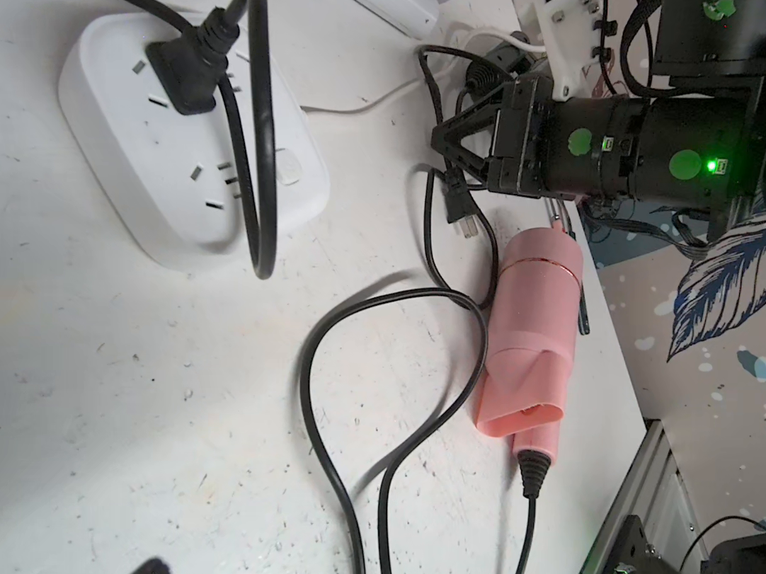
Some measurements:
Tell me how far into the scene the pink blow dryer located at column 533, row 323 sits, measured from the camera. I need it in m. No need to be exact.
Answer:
Roughly 0.34 m.
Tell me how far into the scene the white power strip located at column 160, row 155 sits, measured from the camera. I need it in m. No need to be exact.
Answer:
Roughly 0.18 m.
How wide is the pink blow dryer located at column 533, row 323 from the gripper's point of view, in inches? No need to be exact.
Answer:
Around 2 in, I'd say.
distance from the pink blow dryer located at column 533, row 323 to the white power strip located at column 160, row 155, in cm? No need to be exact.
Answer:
Approximately 25 cm.
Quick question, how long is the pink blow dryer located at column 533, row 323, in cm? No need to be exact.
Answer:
About 17 cm, I think.
